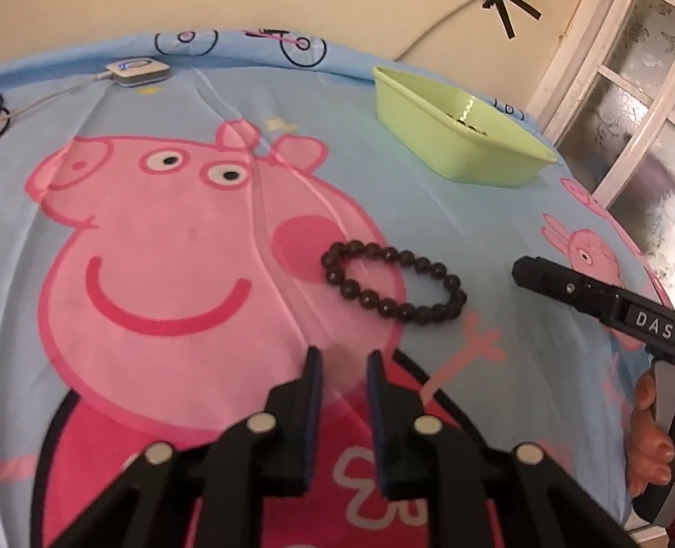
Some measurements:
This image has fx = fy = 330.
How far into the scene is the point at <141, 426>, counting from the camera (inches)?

3.6 inches, roughly.

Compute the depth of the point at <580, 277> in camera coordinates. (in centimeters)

I'd say 14.8 centimeters.

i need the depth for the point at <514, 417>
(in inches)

Maybe 5.3 inches.

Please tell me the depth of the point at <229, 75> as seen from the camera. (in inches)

Its depth is about 12.8 inches.

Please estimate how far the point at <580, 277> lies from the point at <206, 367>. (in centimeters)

Somewhere around 18.8 centimeters.

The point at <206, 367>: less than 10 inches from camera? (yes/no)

Yes.

